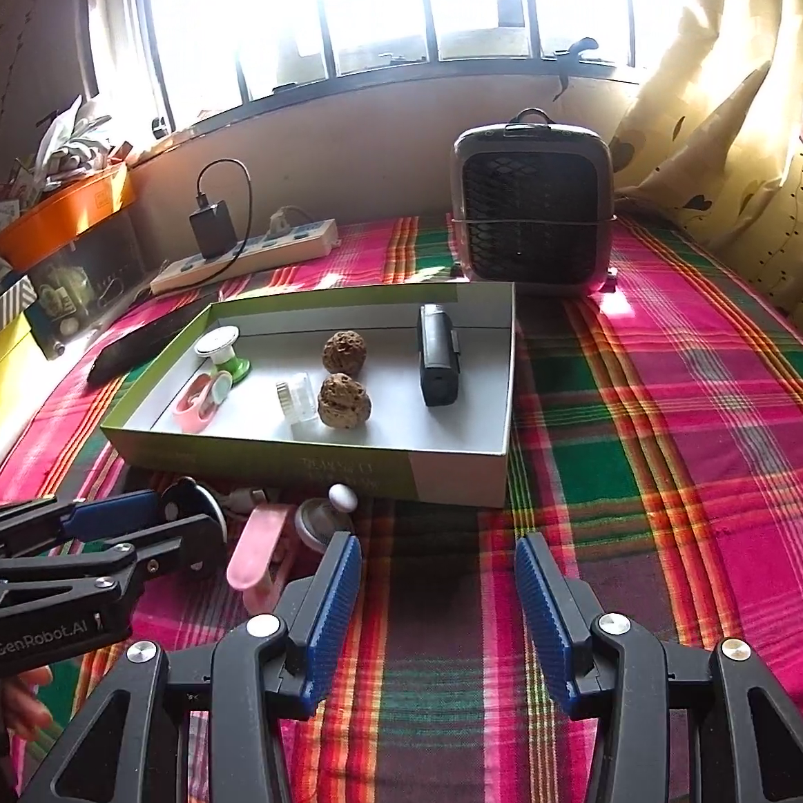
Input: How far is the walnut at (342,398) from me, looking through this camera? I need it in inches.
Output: approximately 8.2in
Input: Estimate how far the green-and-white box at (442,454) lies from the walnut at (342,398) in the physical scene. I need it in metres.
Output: approximately 0.072m
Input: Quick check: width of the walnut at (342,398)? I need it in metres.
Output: approximately 0.027m
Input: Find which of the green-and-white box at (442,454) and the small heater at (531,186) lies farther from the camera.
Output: the small heater
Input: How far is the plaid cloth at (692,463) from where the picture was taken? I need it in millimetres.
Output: approximately 185mm
